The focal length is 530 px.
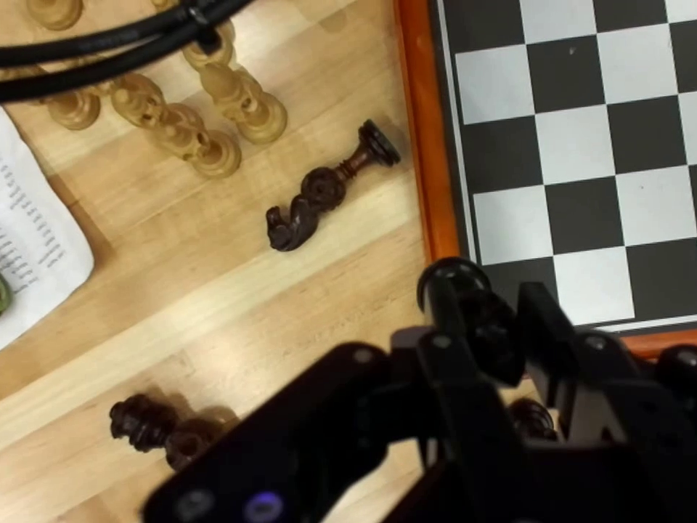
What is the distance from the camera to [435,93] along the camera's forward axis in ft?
0.98

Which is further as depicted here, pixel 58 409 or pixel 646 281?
pixel 58 409

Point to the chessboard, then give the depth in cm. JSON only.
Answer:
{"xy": [439, 212], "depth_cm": 29.8}

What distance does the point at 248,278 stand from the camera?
0.33 metres

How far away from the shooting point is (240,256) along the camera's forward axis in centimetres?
33.1

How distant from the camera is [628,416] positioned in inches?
3.51

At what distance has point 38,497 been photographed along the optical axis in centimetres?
35.0

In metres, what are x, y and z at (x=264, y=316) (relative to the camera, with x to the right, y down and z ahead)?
(-0.051, 0.033, 0.330)

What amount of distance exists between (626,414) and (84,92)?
33.8 cm

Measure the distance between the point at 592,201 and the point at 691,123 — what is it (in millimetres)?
69

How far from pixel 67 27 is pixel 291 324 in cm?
22.8

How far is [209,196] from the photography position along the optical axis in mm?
333

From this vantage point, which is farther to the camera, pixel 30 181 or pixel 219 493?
pixel 30 181

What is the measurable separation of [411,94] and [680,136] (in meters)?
0.15

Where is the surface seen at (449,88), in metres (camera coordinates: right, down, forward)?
(0.057, -0.097, 0.295)

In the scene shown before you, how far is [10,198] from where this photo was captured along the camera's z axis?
0.35 m

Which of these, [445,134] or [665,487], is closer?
[665,487]

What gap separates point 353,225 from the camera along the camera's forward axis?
0.32 m
